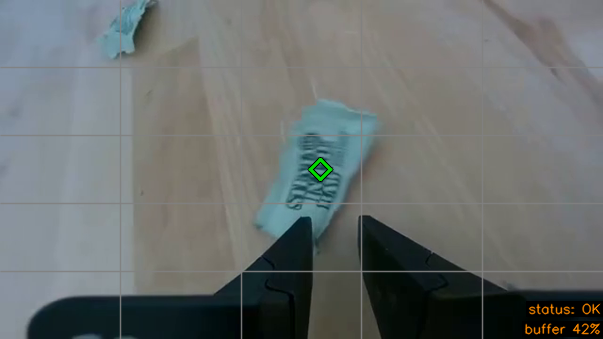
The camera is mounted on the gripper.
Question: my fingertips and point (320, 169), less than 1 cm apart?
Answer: No

